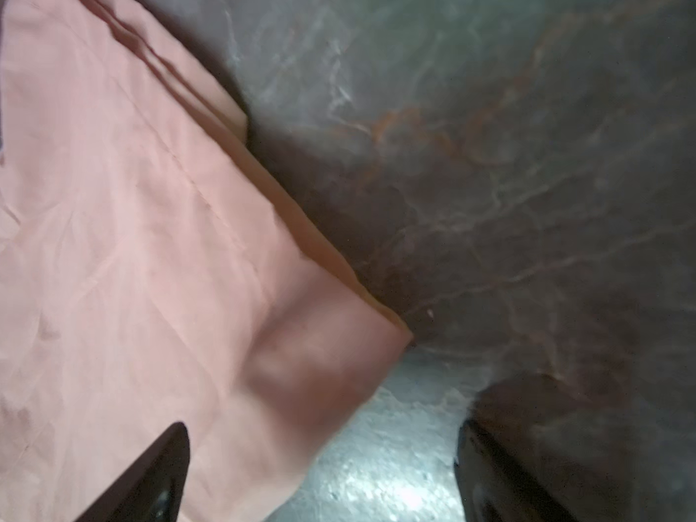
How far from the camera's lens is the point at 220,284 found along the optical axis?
0.12 m

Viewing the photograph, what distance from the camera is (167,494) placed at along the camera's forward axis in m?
0.08

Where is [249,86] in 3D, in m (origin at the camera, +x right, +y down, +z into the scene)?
(-0.042, -0.070, 0.138)

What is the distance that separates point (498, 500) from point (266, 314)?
2.89 inches

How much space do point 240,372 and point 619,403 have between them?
10.1 cm

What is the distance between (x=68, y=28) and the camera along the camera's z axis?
17.1 centimetres

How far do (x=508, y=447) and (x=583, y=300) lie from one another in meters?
0.04

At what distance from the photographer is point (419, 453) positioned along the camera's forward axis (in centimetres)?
11.0

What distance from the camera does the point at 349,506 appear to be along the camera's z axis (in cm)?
12.3

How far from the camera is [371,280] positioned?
11.5cm

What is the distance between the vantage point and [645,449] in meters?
0.09

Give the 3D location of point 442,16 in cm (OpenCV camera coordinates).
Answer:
(2.8, -6.8, 10.1)

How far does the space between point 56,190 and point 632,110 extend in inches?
10.64

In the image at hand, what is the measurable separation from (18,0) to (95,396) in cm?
23.2

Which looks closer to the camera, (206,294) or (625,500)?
(625,500)

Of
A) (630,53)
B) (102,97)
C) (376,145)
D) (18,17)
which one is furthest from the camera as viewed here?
(18,17)

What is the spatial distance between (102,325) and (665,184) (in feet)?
0.75

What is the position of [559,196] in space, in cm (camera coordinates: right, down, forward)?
(5.3, -1.6, 9.0)

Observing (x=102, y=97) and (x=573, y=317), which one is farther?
(x=102, y=97)

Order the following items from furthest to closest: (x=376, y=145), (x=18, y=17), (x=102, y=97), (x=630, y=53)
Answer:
(x=18, y=17)
(x=102, y=97)
(x=376, y=145)
(x=630, y=53)

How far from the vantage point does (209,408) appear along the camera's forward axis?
132 millimetres

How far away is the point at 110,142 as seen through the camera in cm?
15.8

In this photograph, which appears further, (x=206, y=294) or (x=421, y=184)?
(x=206, y=294)
